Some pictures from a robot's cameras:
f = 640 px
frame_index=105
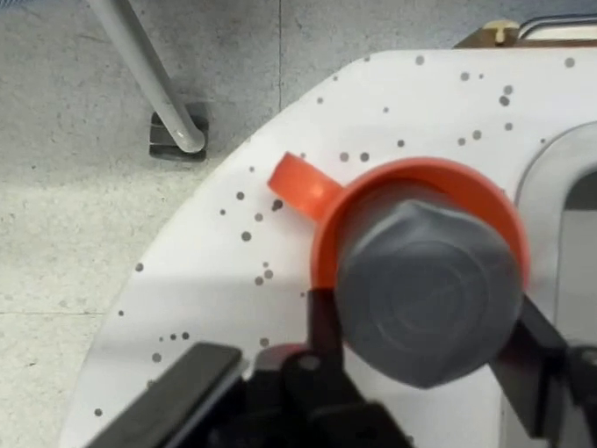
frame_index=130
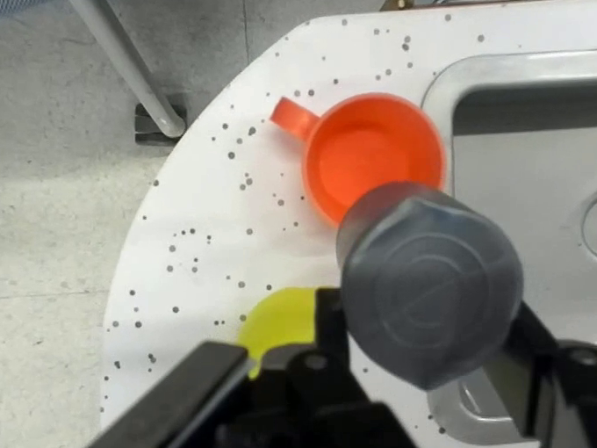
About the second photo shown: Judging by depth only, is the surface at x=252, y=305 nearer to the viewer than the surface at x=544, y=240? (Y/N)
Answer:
Y
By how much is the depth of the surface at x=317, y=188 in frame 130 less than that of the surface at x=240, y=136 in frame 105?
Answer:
47.5 centimetres
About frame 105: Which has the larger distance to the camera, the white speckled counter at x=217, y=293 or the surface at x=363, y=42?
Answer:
the surface at x=363, y=42
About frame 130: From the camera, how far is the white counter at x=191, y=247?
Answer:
30.5 centimetres
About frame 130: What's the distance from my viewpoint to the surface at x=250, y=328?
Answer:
28.7 centimetres
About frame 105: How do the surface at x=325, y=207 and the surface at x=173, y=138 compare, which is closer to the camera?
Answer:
the surface at x=325, y=207
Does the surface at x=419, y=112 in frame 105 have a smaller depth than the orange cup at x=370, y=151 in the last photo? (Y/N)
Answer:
Y
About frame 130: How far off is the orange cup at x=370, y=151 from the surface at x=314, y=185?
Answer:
3.5 centimetres
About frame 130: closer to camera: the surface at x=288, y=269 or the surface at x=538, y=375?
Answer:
the surface at x=538, y=375
